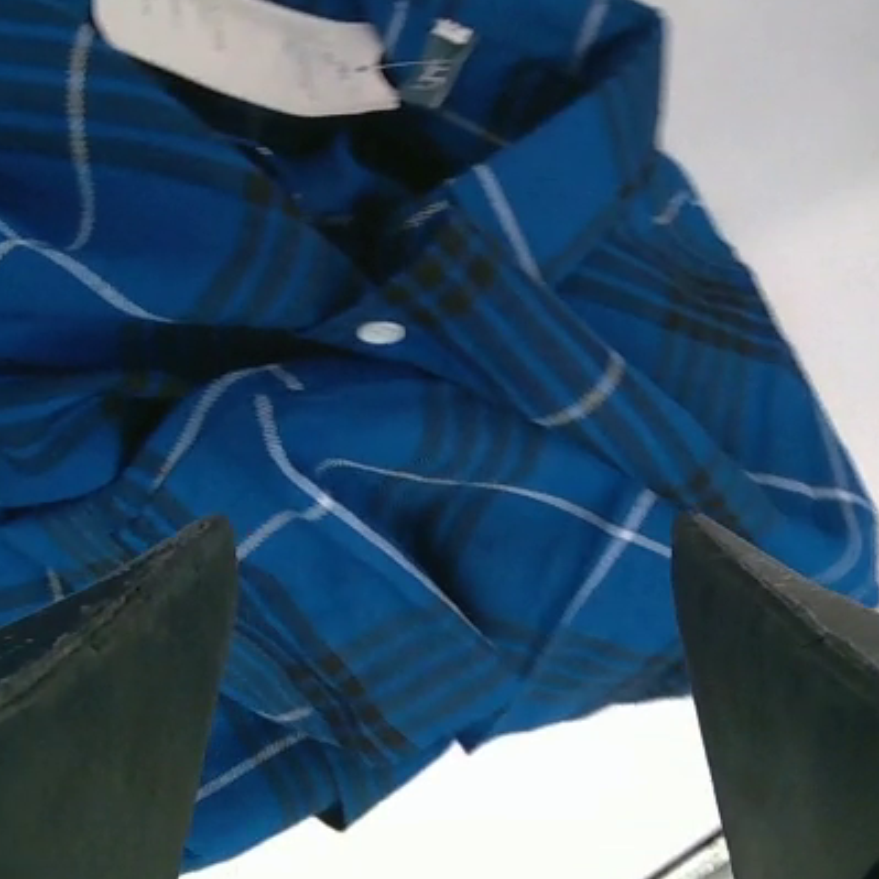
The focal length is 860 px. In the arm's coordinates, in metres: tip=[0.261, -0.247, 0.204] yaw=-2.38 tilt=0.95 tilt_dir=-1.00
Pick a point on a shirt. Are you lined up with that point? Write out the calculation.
Shirt: at (450, 344)
Going straight down, the gripper lands at: (375, 516)
Offset right in the picture ≈ 0.016 m
Offset up in the picture ≈ 0.044 m
Picture right, in the arm's axes = (cos(yaw), sin(yaw)) = (cos(-2.38), sin(-2.38)) = (-0.724, -0.690)
Picture up, in the arm's axes = (-sin(yaw), cos(yaw)) = (0.690, -0.724)
Move = offset right · picture right + offset up · picture up = 0.016 · (-0.724, -0.690) + 0.044 · (0.690, -0.724) = (0.019, -0.043) m
New position = tip + move = (0.261, -0.247) + (0.019, -0.043) = (0.280, -0.290) m
Length of the move = √(0.019² + (-0.043)²) = 0.047 m
Lined up (within 0.02 m)? 0.047 ≥ 0.02, so no
